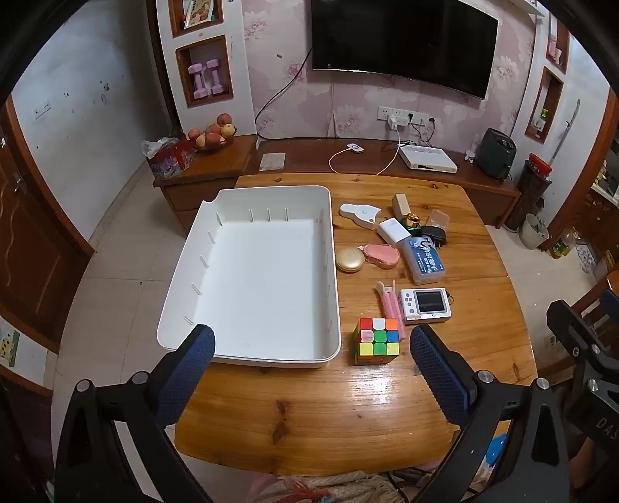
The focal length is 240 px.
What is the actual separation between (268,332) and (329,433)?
17.9 cm

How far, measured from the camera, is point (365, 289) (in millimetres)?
396

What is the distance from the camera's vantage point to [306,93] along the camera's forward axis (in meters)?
1.089

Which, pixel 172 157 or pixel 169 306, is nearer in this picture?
pixel 169 306

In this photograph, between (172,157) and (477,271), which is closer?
(477,271)

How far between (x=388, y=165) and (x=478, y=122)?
0.852 m

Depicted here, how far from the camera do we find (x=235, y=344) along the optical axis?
33.7 cm

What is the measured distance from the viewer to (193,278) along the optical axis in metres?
0.369

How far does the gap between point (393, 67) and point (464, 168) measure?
73.9 cm

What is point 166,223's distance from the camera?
144.8 cm

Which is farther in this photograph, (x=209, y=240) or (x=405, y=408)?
(x=209, y=240)

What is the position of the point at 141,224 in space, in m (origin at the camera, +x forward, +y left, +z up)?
(1.458, 1.272, 0.263)

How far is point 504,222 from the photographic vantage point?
1.348 meters

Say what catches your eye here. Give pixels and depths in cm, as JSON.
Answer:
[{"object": "white bin", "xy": [248, 360], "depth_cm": 25.0}, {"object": "wooden table", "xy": [348, 406], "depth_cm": 28.3}]

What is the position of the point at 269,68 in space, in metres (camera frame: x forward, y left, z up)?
(0.955, 0.215, 1.016)

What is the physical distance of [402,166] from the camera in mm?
1134

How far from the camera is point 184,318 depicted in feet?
1.082

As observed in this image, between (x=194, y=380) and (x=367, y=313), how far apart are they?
320mm
